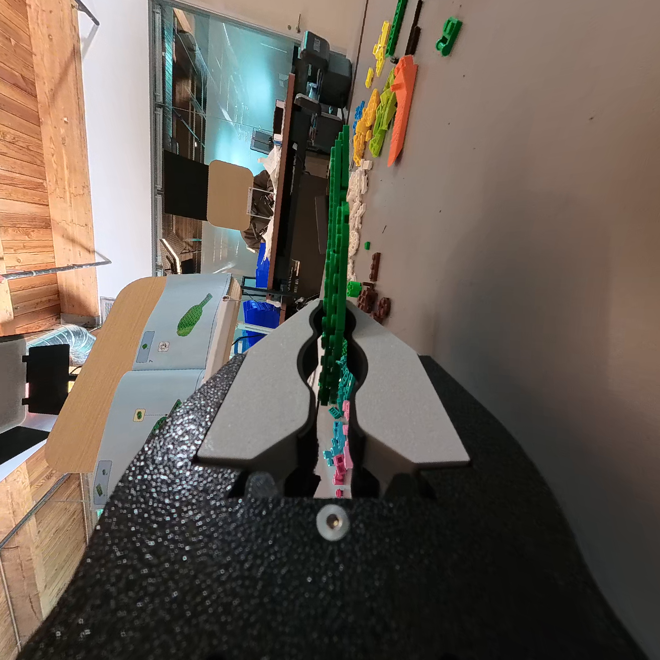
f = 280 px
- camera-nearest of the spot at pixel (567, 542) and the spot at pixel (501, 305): spot at pixel (567, 542)
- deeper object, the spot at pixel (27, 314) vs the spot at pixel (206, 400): spot at pixel (27, 314)
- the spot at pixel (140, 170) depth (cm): 328.7
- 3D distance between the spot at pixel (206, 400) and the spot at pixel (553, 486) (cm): 10.0
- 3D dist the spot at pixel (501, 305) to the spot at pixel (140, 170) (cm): 436.5
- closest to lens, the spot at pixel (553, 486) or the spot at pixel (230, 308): spot at pixel (553, 486)
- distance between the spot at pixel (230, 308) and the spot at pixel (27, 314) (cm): 406.8
